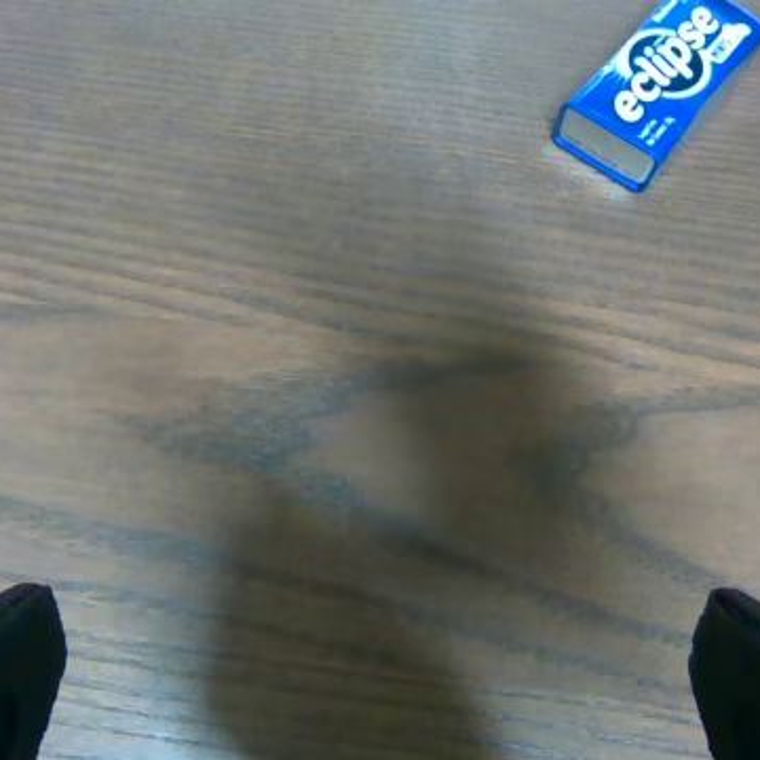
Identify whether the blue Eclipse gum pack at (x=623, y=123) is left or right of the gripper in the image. Right.
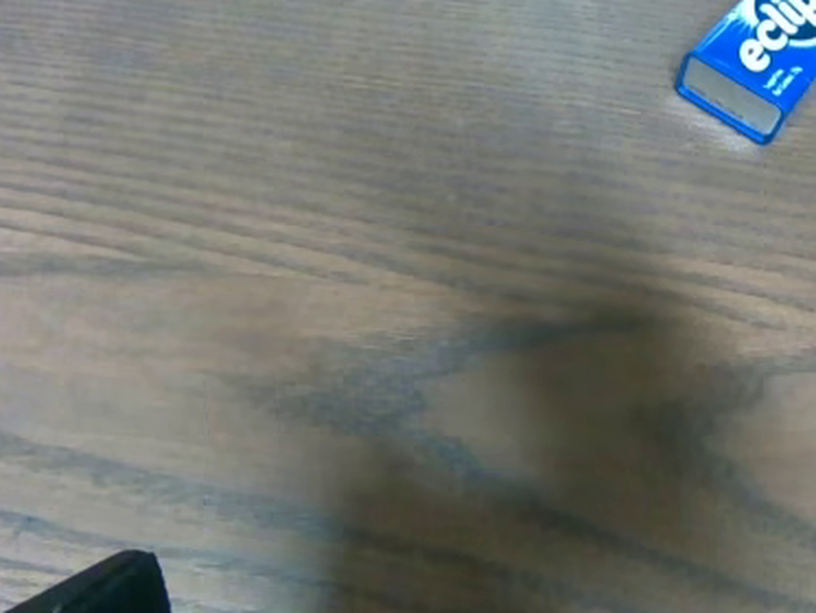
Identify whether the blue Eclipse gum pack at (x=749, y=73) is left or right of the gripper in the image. Right.
